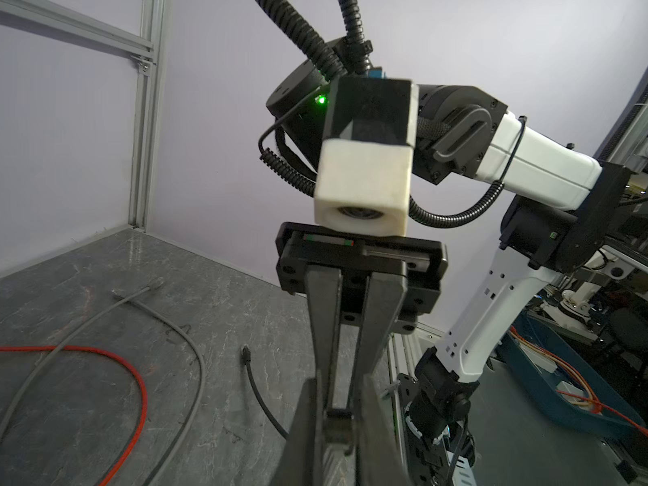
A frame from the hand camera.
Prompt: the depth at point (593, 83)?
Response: approx. 545 mm

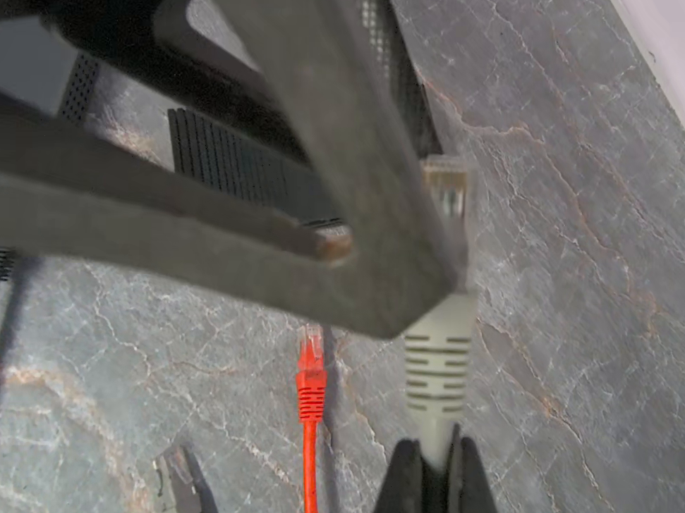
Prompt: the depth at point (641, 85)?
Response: approx. 323 mm

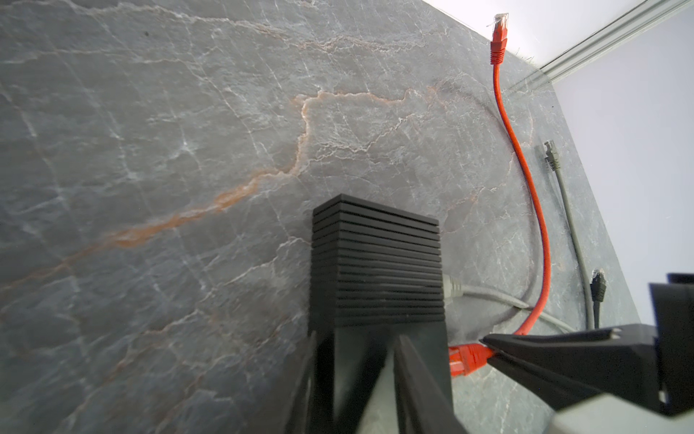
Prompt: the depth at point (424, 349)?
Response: approx. 105 mm

